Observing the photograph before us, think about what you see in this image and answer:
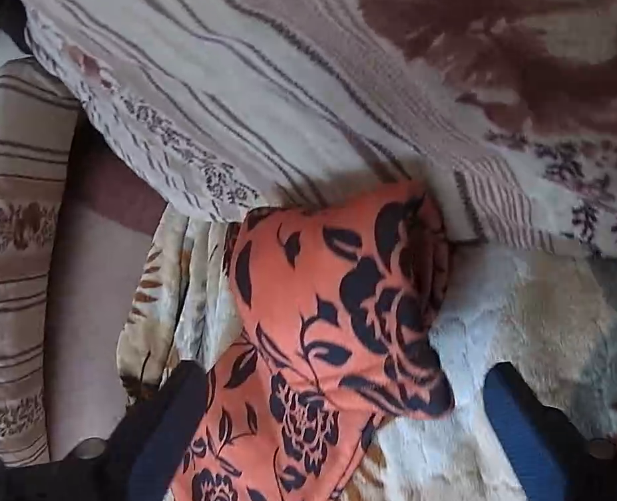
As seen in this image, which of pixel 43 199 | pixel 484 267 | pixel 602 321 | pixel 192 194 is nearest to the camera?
pixel 602 321

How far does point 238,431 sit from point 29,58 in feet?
1.59

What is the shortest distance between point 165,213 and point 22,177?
0.677 ft

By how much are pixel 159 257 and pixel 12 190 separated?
224 millimetres

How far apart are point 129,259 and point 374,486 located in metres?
0.48

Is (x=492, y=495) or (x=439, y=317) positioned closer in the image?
(x=492, y=495)

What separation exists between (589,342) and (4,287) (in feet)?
1.90

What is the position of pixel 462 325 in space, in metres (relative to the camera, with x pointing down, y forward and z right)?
(0.034, 0.172, 0.068)

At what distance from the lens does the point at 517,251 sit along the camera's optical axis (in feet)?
0.52

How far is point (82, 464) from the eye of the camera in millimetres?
67

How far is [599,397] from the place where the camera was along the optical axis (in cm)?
10.9

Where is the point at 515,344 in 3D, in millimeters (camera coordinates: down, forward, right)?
(38, 146, 82)

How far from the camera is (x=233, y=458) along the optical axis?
0.27 metres

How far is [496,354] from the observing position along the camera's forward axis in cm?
15.3

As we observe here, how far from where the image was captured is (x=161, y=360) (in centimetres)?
50.2

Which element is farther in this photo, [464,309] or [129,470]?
[464,309]

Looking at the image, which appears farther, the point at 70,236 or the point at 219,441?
the point at 70,236

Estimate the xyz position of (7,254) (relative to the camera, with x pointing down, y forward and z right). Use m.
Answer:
(0.005, 0.419, -0.385)

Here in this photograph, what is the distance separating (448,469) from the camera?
0.15 m

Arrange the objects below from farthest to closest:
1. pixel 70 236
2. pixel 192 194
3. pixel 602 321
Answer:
pixel 70 236 → pixel 192 194 → pixel 602 321

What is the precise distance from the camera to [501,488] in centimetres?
12.9

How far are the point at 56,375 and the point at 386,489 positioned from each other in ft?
1.82

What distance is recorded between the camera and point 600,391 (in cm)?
10.9
